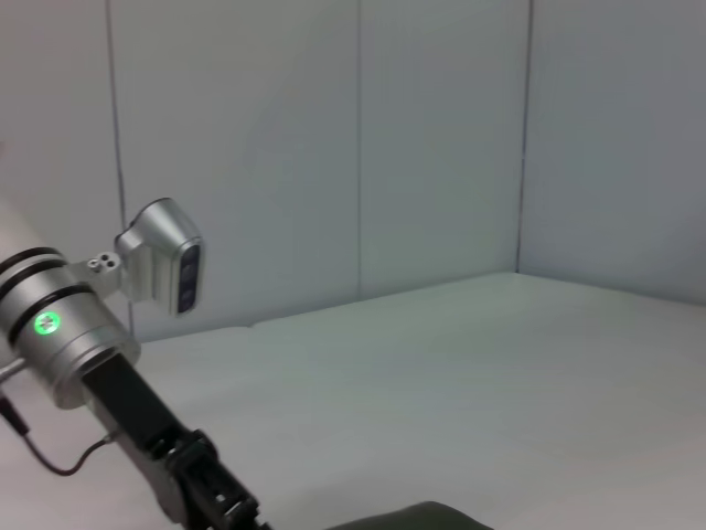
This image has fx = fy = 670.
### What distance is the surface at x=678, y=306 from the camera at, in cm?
Looks like 103.9 cm.

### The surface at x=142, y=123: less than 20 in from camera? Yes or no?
no

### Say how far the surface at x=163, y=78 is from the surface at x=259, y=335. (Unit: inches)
About 14.2 in.

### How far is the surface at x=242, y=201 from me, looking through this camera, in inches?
Around 37.9 in.

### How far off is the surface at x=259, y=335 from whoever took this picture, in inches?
The surface at x=259, y=335 sits about 36.7 in away.

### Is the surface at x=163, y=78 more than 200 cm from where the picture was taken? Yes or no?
no

